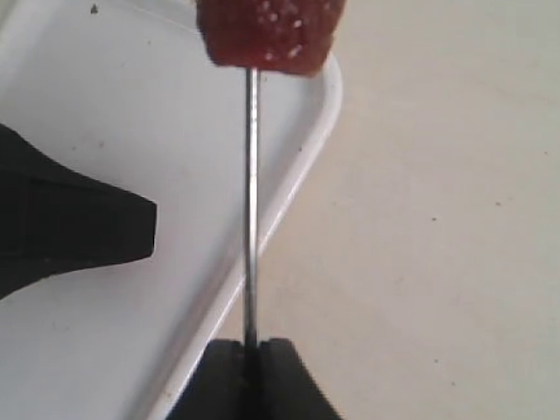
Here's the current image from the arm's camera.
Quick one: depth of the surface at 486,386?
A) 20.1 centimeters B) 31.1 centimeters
A
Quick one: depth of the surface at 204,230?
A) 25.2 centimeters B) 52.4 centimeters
A
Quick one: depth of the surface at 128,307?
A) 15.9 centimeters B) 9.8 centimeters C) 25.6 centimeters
C
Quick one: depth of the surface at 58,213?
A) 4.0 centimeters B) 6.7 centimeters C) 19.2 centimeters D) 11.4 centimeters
C
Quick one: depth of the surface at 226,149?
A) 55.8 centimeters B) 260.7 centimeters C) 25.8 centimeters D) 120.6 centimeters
C
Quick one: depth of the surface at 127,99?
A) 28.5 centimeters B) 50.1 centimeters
A
